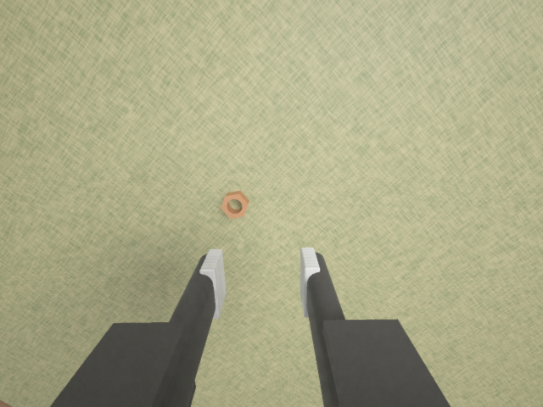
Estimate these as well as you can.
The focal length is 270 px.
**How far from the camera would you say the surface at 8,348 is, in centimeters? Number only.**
37

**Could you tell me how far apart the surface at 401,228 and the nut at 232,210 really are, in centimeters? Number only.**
19

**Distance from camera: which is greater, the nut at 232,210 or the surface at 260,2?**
nut at 232,210

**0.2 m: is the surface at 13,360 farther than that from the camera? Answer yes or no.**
yes

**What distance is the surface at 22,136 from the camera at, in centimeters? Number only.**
28

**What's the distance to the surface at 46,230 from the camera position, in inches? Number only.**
12

